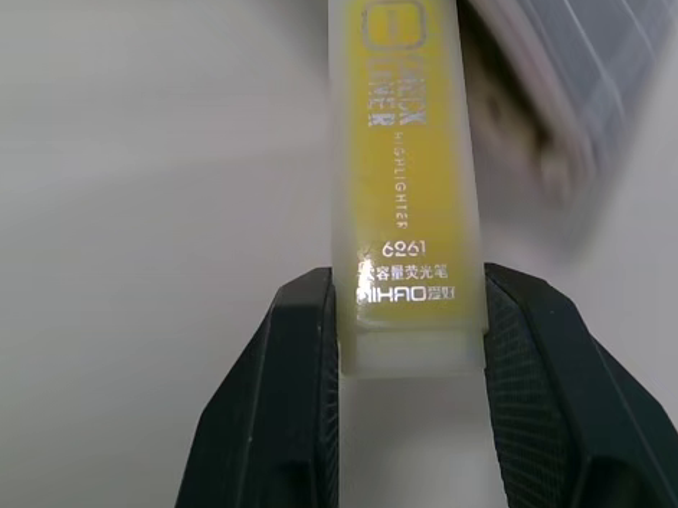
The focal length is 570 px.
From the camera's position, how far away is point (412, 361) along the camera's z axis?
0.087 m

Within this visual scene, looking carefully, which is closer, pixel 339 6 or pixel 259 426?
pixel 259 426

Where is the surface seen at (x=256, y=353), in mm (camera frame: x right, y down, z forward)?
(-10, 12, 71)

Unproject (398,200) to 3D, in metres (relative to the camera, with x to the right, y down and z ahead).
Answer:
(0.010, -0.009, 0.093)

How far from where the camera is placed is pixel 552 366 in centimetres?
6.5

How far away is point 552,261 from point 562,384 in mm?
74

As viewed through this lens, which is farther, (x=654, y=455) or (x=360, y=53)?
(x=360, y=53)

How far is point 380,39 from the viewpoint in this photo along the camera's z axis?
0.331 ft

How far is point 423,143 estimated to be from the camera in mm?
95

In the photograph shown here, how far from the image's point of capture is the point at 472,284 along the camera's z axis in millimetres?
88

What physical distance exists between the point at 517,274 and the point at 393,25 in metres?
0.050

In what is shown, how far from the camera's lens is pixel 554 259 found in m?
0.132

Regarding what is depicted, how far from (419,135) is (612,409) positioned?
5.3 centimetres

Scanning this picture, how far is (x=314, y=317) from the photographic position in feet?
0.248

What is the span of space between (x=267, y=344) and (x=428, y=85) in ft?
0.178

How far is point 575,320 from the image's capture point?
7.2 cm

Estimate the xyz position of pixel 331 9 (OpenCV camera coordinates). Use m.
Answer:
(-0.001, -0.046, 0.105)

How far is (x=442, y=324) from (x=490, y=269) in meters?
0.012

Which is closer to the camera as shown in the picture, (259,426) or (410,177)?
(259,426)

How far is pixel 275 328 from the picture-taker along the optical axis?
0.241 feet

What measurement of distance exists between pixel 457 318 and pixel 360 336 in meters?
0.015
